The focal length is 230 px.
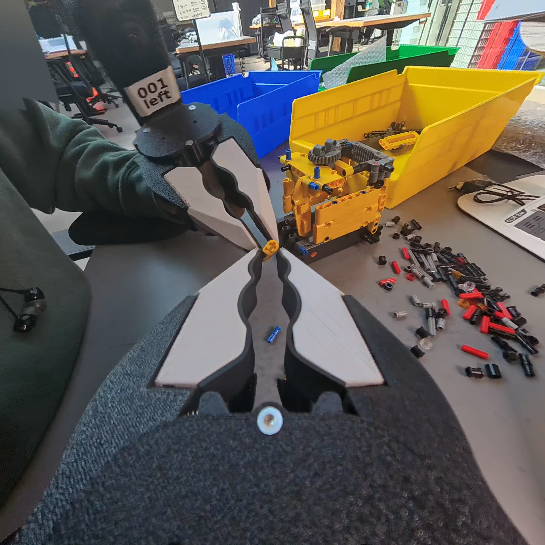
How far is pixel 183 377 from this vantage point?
6.4cm

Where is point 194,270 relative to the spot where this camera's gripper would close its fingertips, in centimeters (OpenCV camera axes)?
(-9.2, 1.2, 11.6)

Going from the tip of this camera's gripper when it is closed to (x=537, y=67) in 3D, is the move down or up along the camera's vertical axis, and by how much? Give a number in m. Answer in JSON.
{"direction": "up", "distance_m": 2.832}

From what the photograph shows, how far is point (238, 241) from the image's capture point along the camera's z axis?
15.9 cm

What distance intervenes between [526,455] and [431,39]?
20.373 feet

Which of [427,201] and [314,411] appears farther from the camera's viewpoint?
[427,201]

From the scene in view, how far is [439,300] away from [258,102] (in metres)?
0.402

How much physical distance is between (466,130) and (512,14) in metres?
0.098

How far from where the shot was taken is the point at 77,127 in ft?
1.011

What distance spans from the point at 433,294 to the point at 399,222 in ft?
0.374

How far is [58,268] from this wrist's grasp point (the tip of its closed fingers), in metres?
0.244

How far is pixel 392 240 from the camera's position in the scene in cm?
27.2

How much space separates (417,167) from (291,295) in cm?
27.0

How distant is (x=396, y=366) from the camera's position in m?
0.068

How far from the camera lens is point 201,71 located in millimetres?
2790

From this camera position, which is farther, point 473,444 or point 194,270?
point 194,270

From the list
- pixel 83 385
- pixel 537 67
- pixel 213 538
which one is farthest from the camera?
pixel 537 67

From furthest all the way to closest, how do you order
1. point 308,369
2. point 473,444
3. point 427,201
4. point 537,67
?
point 537,67
point 427,201
point 473,444
point 308,369

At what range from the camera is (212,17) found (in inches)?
80.67

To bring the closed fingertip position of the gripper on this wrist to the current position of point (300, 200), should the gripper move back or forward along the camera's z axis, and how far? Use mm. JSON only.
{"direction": "forward", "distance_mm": 50}

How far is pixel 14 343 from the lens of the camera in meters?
0.175

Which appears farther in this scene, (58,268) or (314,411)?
(58,268)

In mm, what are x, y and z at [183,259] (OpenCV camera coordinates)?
(-110, -16, 283)

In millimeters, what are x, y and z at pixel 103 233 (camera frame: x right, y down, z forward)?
(-230, -54, 312)

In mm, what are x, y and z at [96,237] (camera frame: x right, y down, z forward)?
(-242, -48, 314)

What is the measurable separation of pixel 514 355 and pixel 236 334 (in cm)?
21.4

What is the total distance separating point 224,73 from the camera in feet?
7.774
